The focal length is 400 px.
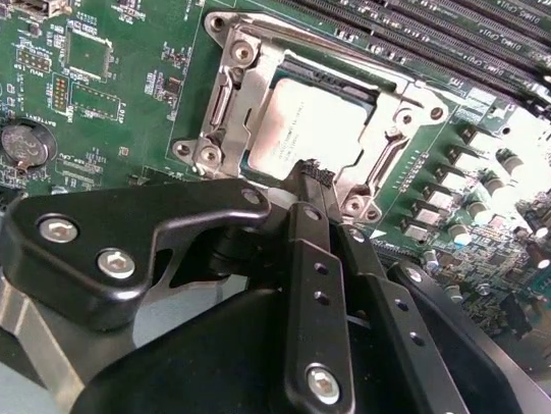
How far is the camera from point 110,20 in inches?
5.98

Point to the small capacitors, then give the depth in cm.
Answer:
[460,235], 19.1 cm

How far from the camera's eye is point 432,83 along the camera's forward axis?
15.9cm

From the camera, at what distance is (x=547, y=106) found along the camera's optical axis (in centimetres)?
15.0

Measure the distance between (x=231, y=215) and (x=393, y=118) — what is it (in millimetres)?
92

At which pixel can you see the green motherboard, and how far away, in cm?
[118, 99], 16.9 cm

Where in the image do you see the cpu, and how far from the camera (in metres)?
(307, 132), 0.165 metres

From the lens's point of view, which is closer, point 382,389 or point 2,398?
point 382,389

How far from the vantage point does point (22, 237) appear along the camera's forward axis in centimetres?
6.7

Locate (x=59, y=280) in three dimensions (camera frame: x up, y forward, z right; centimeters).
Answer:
(-1.2, 6.6, -3.6)

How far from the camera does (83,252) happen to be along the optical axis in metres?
0.070

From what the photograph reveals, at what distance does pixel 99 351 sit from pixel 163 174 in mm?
128

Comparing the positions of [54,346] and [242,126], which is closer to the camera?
[54,346]

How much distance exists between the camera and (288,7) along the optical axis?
144mm

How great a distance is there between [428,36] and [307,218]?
85mm

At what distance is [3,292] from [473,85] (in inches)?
6.35

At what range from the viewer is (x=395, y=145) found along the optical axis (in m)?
0.170

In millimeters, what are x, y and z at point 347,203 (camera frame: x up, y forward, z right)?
(2, 184, 33)

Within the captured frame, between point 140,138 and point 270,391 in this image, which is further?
point 140,138

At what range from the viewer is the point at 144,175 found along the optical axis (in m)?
0.190
